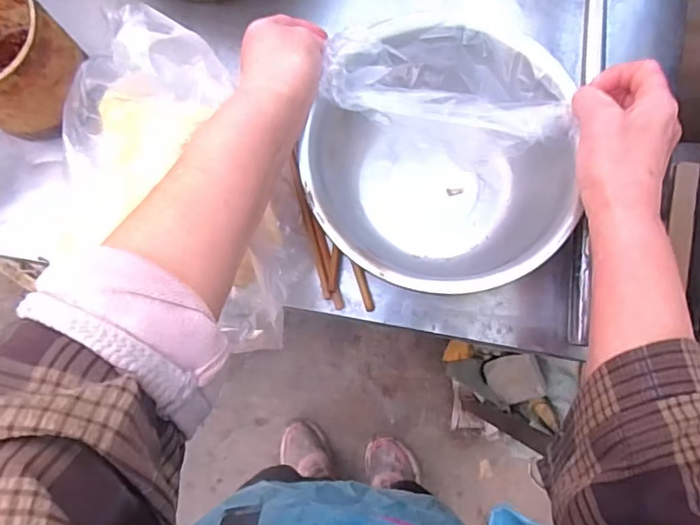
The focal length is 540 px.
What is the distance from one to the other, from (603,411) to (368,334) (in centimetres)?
89.3

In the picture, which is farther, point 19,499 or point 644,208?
point 644,208

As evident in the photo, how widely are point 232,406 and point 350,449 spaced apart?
279 millimetres

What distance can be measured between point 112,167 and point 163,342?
192mm

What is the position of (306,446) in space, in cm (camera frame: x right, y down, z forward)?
(-9.2, 39.1, 112.4)

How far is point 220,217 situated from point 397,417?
3.177 ft

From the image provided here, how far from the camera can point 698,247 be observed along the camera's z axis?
1.276 feet

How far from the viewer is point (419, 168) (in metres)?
0.472

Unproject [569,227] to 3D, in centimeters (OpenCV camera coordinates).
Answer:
(15.3, -2.4, 36.9)

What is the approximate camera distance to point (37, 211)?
0.495 metres

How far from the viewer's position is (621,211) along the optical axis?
329 mm

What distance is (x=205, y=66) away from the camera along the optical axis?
0.368m

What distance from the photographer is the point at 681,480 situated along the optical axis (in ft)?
0.868

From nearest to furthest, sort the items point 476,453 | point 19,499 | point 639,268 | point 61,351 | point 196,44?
1. point 19,499
2. point 61,351
3. point 639,268
4. point 196,44
5. point 476,453

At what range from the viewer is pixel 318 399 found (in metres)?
1.207

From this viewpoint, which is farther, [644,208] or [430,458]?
[430,458]

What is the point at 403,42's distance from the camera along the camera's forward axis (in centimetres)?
40.4

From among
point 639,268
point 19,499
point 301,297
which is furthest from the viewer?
point 301,297

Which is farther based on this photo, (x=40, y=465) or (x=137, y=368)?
(x=137, y=368)

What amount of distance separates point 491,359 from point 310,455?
428 mm

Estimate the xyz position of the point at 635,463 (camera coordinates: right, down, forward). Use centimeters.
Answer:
(15.5, 10.9, 27.8)

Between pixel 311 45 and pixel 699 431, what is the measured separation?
0.333 m

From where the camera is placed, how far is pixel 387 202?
464mm
